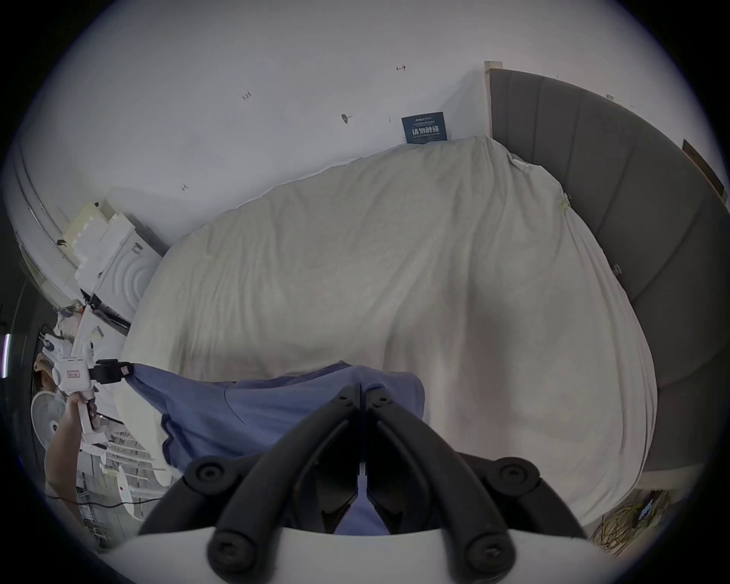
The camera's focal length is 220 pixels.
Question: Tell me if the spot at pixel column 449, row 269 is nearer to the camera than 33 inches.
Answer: Yes

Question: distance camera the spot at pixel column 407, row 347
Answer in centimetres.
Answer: 31.2 centimetres

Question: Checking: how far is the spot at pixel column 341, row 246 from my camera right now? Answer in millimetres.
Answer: 478 millimetres

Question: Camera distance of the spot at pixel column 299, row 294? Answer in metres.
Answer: 0.439 metres

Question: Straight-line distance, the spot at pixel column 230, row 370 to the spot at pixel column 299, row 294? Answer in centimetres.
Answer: 22.8 centimetres

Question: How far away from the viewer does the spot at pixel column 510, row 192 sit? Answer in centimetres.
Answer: 38.9 centimetres

